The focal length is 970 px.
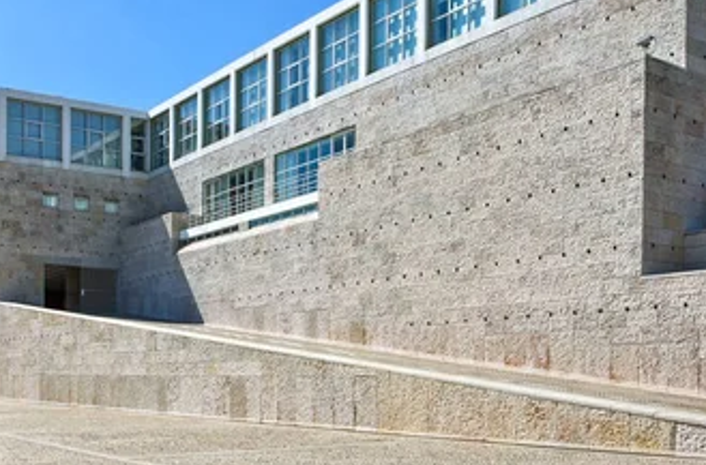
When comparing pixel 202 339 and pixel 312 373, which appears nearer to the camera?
pixel 312 373

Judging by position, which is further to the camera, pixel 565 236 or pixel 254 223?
pixel 254 223

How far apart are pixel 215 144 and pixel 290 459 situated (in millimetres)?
31790

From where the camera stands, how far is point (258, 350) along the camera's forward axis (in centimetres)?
1985

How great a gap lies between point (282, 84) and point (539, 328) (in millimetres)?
19898

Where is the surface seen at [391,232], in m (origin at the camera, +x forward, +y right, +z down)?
(27.60, 1.08, 0.00)

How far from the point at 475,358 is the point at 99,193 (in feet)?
89.8

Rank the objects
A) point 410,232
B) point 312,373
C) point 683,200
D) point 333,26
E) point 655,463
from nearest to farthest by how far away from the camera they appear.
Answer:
point 655,463
point 312,373
point 683,200
point 410,232
point 333,26

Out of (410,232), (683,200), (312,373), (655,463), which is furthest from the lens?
(410,232)

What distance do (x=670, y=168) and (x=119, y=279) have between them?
30.5 metres

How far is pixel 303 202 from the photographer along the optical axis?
33984mm

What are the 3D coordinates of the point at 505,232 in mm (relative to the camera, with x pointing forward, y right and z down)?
(23973, 3718, 0)

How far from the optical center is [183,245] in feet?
137

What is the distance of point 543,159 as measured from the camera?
76.4 ft

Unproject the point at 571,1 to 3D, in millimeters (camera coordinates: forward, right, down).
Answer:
(25981, 5775, -6134)

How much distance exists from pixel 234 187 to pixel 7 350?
11689mm

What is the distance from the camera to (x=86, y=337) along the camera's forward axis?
1147 inches

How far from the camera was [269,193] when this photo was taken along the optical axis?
38808 millimetres

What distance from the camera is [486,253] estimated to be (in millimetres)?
24406

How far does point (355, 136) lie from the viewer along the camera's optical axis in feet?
110

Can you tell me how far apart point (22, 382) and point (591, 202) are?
21.7 meters

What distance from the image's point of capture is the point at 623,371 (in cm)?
2055

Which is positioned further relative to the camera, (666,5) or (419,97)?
(419,97)
